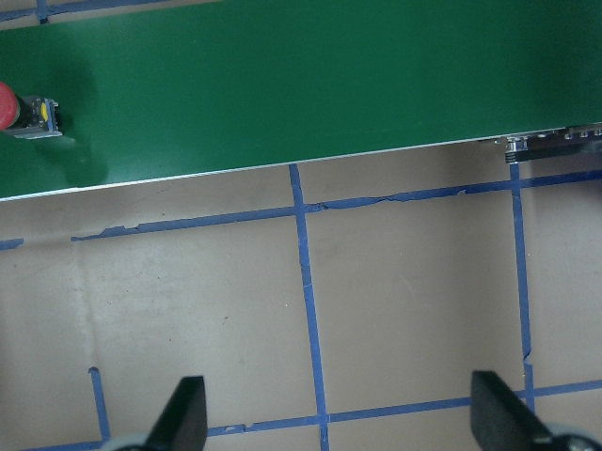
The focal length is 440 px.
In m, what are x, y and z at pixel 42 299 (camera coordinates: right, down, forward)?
(-0.285, 0.081, 0.478)

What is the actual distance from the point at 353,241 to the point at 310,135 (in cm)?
13.7

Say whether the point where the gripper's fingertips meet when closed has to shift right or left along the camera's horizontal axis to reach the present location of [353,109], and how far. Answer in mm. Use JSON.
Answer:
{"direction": "right", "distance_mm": 34}

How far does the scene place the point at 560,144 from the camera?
0.420 meters

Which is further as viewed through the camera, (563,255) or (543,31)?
(563,255)

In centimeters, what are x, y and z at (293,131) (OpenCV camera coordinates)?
(-0.9, -8.6, 39.8)

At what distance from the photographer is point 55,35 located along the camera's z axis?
390 mm

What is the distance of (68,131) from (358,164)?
11.19 inches

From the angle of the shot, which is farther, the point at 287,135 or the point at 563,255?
the point at 563,255

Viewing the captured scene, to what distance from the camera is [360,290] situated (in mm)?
484

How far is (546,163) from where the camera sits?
1.556 ft

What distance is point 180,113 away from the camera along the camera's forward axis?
39.7cm

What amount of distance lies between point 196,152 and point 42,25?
17.7 cm

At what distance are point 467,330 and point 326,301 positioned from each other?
0.531 ft

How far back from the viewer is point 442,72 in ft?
1.297

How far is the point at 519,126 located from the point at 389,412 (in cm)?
33.3

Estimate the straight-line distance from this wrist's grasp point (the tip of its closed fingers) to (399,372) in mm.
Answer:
363

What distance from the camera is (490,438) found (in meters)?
0.129

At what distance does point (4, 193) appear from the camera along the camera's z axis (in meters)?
0.398

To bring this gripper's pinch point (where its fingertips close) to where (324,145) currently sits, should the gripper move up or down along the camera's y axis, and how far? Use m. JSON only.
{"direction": "up", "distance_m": 0.131}

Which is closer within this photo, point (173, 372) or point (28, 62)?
point (28, 62)

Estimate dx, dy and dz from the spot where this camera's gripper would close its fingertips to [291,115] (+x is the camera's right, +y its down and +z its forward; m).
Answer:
(-0.023, -0.158, 0.237)

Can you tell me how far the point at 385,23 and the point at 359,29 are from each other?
0.023 metres

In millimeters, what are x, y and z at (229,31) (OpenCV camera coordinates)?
(-66, -174, 391)

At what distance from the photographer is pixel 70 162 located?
0.398m
